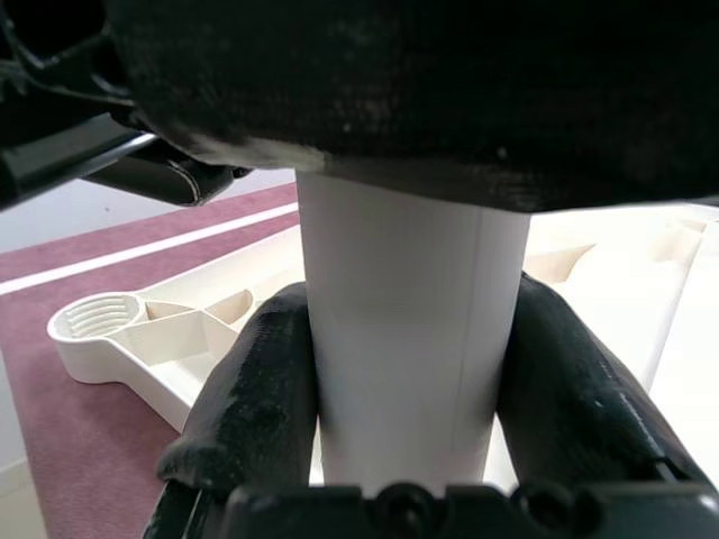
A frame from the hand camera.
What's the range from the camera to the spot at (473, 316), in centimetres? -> 6.6
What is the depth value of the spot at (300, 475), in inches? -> 2.7
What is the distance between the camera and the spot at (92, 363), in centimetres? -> 26.5
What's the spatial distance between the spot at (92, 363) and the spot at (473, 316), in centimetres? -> 26.9
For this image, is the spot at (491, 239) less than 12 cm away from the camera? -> Yes.
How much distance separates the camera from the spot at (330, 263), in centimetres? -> 6.6
